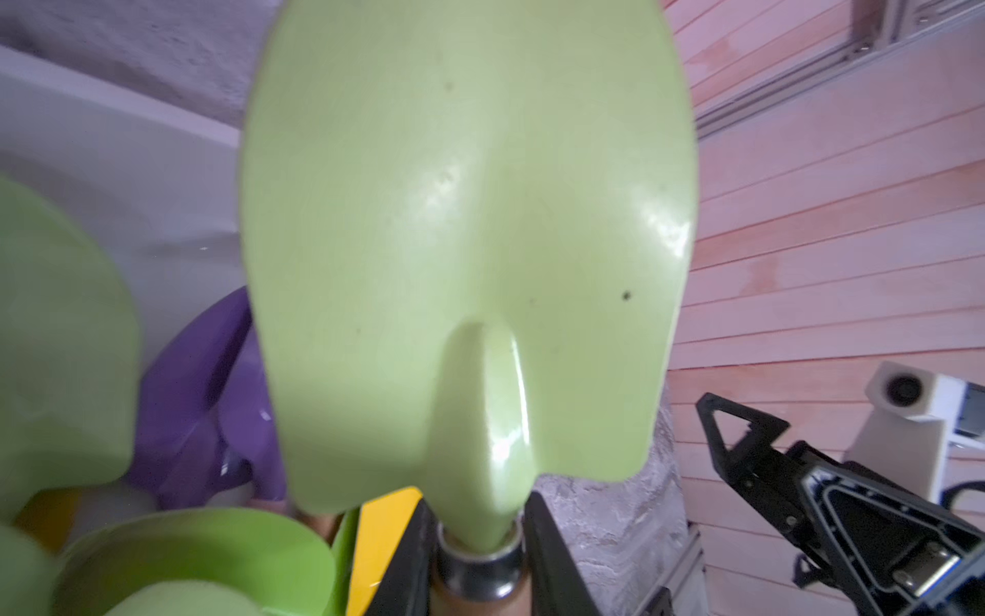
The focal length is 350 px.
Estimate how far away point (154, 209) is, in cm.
14.7
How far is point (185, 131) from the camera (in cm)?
11.7
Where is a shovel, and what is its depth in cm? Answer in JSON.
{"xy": [470, 168], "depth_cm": 4.7}
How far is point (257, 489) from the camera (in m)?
0.159
